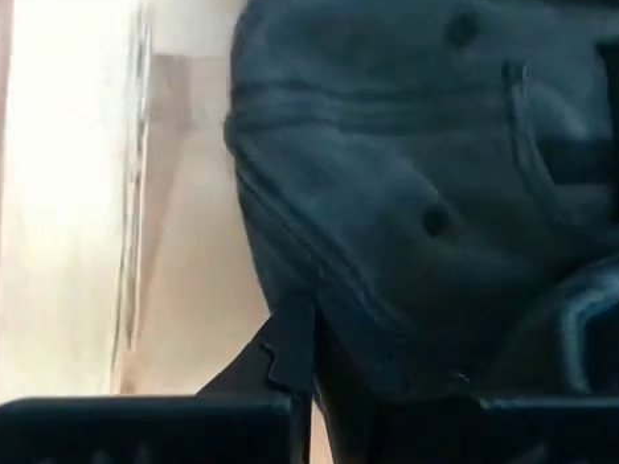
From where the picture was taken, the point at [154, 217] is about 13 cm away.
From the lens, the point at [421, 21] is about 14 cm away.
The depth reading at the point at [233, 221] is 14 cm.
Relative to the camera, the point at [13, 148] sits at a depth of 13 cm.
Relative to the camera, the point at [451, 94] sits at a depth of 14 cm.
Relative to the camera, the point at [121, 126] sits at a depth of 13 cm.
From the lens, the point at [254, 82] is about 13 cm away.
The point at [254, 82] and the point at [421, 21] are 6 cm apart.
